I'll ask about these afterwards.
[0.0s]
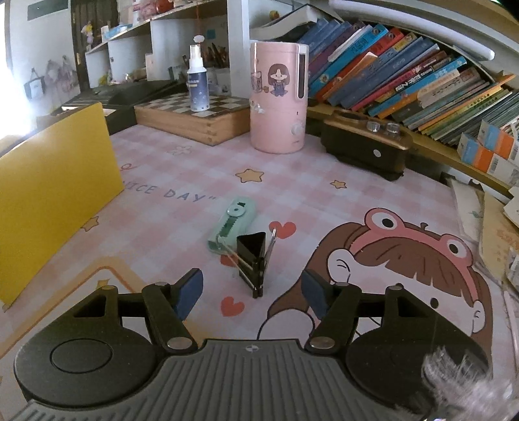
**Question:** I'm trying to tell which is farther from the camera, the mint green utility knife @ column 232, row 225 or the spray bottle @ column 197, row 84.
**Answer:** Looks like the spray bottle.

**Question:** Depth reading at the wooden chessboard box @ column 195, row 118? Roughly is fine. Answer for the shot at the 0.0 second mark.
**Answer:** It's about 0.36 meters away.

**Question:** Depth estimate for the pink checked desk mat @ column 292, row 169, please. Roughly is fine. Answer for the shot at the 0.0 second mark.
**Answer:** That's 0.31 meters.

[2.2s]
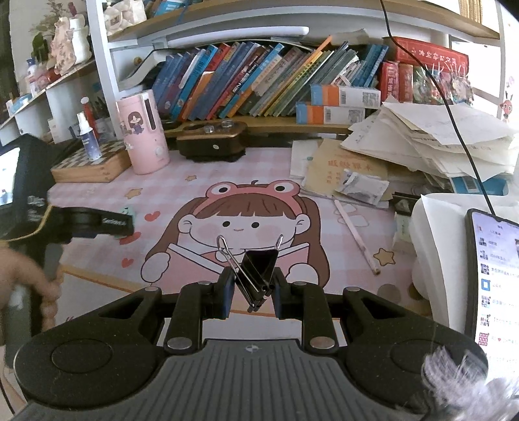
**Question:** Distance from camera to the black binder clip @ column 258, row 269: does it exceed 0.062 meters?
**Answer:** Yes.

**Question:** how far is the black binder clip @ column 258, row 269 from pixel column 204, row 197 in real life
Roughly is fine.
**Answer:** I'd say 0.25 meters.

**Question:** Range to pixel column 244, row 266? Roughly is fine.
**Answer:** Somewhere near 0.12 meters.

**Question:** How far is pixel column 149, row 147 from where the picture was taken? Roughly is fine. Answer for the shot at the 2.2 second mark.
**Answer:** The depth is 0.43 meters.

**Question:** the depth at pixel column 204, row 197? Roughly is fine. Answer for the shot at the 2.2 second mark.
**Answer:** Its depth is about 0.36 meters.

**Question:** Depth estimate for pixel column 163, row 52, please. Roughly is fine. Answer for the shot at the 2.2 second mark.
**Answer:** 0.48 meters from the camera.

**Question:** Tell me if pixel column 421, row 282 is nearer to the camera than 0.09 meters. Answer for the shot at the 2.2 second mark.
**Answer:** No.

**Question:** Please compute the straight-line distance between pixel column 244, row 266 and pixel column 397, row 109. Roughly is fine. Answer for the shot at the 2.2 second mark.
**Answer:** Around 0.38 meters.

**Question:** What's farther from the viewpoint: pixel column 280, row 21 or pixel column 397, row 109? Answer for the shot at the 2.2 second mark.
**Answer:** Pixel column 280, row 21, I'd say.

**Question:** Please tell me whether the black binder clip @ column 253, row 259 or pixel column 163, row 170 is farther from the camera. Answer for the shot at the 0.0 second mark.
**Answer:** Pixel column 163, row 170 sits farther back.

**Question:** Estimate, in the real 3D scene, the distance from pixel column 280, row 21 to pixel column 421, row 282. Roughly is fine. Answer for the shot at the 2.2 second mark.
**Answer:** approx 0.60 meters

